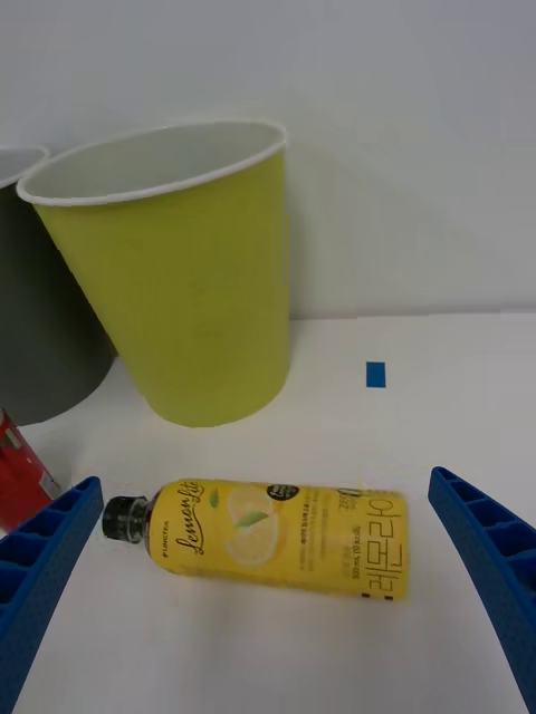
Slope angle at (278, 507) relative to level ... 1°
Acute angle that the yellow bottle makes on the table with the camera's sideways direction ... 9°
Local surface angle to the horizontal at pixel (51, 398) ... 86°
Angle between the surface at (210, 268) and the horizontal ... 82°
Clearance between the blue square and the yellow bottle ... 16.5 cm
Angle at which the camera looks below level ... 39°
